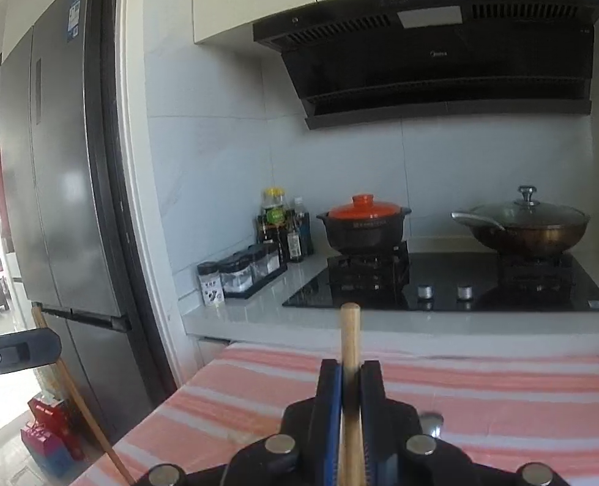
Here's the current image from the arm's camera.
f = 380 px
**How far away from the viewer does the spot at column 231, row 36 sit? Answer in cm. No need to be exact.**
97 cm.

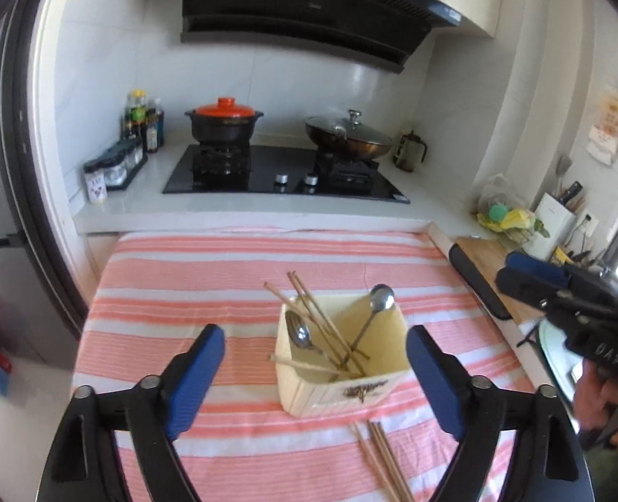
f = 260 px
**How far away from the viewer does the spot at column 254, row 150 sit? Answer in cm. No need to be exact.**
96 cm.

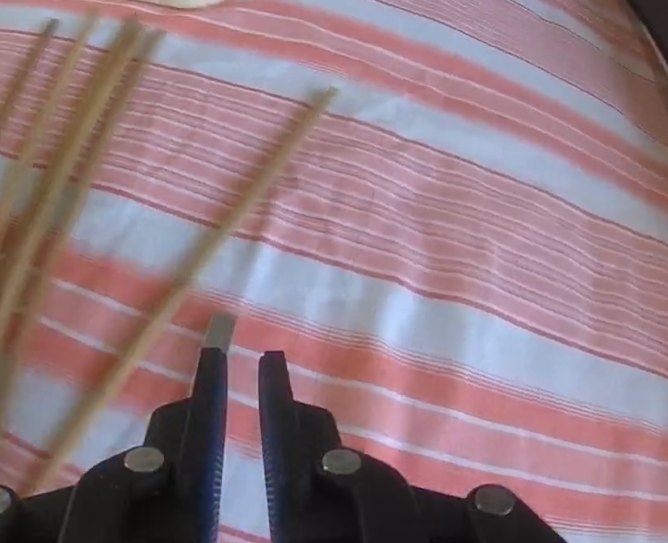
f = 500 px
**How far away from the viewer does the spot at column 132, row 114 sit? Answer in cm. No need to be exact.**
22 cm.

